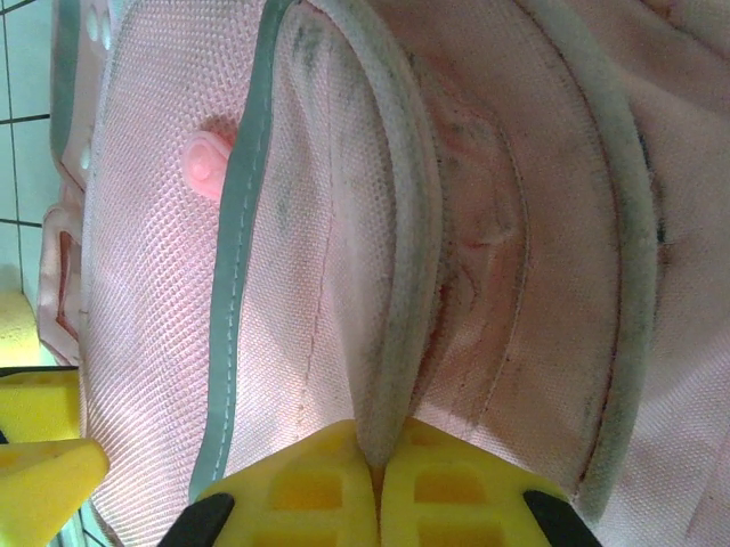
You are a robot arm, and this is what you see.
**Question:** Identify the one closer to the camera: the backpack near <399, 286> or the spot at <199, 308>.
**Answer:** The backpack near <399, 286>.

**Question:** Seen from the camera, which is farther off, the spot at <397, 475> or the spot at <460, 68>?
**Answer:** The spot at <460, 68>.

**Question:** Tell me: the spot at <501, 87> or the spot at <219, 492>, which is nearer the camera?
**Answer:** The spot at <219, 492>.

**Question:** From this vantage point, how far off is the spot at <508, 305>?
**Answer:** 9.7 cm.

